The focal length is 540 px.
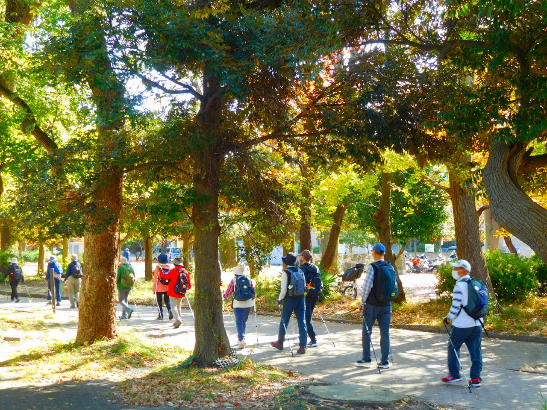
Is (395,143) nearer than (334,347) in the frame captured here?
Yes

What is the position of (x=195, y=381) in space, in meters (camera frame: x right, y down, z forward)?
(-1.10, 2.48, 7.53)

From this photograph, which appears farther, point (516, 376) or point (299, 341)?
point (299, 341)

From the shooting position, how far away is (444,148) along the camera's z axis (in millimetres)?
9508

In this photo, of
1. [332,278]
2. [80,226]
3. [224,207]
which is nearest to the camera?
[80,226]

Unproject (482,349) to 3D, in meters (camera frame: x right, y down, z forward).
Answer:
(4.13, 2.86, 10.59)

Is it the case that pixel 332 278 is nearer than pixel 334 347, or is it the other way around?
pixel 334 347

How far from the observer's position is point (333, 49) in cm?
799

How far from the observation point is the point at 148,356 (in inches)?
390

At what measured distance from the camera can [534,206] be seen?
6953 mm

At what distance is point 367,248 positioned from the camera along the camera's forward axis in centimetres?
5656

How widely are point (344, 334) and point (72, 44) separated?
8.69 metres

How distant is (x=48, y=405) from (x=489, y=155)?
7.02m

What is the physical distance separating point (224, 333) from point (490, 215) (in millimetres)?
16184

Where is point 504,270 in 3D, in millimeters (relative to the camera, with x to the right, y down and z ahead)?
(6417, 1822, 14922)

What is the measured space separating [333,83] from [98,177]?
169 inches

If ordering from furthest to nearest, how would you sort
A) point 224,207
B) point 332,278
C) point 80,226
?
point 332,278 → point 224,207 → point 80,226

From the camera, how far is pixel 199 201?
27.8 ft

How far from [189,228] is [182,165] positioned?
283cm

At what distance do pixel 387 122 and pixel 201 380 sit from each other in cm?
497

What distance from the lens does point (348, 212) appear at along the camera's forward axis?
87.4 ft

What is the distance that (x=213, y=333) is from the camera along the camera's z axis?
8516 mm

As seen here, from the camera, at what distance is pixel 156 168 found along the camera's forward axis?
913 cm
